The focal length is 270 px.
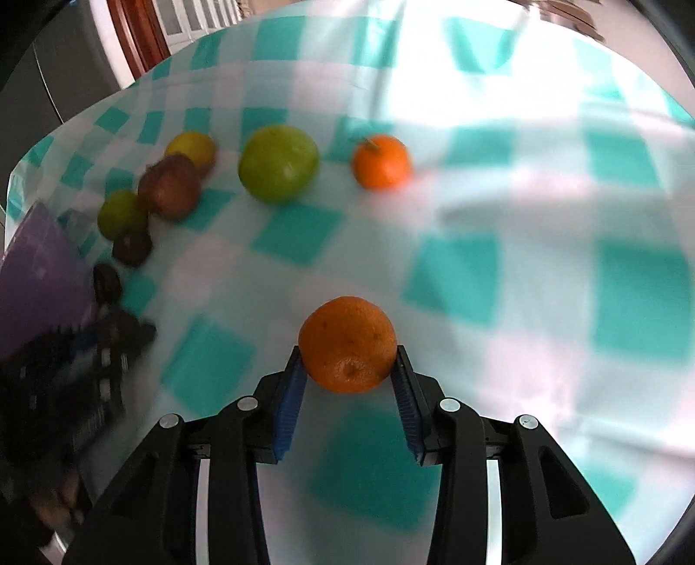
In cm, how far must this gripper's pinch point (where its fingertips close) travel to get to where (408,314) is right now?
4.0

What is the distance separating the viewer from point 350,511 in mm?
91

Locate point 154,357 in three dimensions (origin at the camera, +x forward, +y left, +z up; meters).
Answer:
(0.144, 0.134, -0.046)

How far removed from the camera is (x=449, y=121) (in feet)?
0.595

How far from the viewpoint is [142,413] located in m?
0.124

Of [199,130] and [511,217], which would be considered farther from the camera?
[199,130]

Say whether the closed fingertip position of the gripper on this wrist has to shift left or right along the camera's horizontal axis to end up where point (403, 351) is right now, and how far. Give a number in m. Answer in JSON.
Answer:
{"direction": "right", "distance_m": 0.022}

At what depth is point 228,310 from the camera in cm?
15.6

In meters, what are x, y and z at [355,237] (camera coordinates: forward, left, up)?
(0.171, -0.004, 0.034)

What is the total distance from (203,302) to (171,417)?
112mm

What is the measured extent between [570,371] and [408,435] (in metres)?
0.088

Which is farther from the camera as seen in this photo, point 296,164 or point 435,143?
point 435,143

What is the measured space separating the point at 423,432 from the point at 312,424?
0.066 meters

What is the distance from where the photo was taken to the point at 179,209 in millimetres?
187

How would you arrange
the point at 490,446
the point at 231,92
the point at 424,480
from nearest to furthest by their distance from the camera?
the point at 490,446 → the point at 424,480 → the point at 231,92

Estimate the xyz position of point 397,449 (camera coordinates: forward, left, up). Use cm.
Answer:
(10.5, -2.2, -7.2)

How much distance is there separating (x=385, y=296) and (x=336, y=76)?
20.7cm

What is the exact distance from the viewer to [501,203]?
138 millimetres

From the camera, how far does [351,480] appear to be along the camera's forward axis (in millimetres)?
100

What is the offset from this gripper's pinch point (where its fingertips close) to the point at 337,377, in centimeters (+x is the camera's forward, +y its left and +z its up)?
(-2.9, 0.6, 0.3)

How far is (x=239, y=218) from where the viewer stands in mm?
201

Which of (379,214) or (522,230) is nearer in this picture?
(522,230)

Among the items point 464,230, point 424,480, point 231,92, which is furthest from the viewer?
point 231,92

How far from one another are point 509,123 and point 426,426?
0.216 metres

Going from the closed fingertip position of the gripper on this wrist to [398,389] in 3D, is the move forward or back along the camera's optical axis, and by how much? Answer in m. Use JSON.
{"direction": "back", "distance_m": 0.032}

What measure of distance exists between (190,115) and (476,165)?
0.332m

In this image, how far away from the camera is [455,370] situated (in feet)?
0.394
